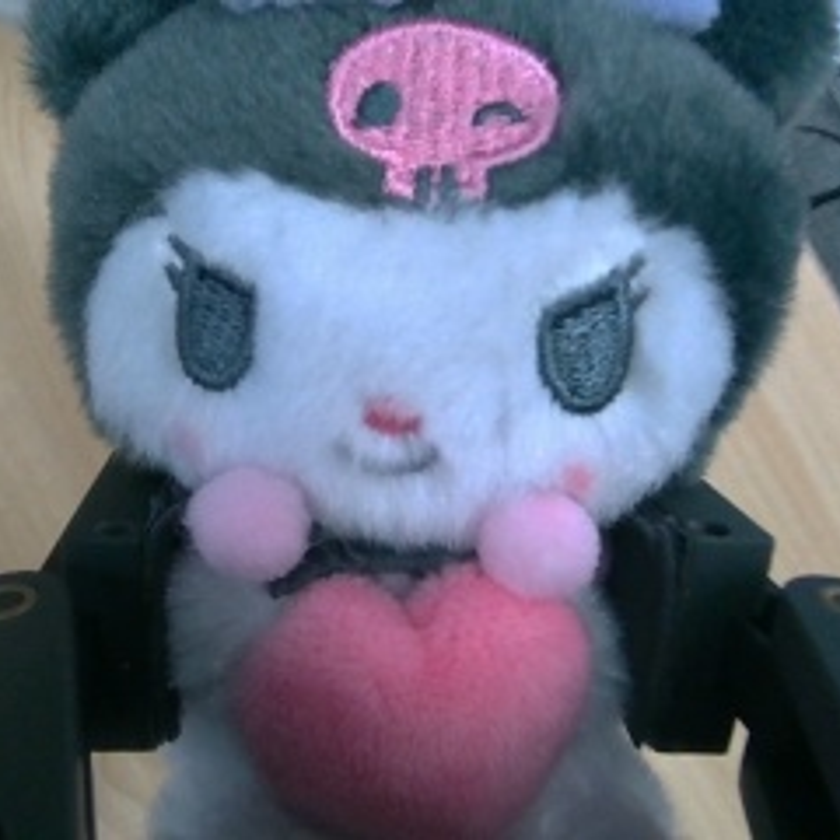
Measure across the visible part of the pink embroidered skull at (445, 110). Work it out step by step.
Actual size ≈ 1.9 cm
Opposite edges: (330, 110), (558, 110)
Size in the image = 558 − 330 = 228 px
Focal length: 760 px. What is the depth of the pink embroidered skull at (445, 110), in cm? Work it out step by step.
Distance from the camera = focal length × actual size / size in the image = 760 × 1.9 / 228 = 6.3 cm
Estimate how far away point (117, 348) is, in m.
0.074
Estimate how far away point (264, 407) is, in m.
0.071
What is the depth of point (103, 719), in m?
0.078
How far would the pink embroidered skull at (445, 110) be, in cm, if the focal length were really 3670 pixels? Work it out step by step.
Distance from the camera = focal length × actual size / size in the image = 3670 × 1.9 / 228 = 30.6 cm
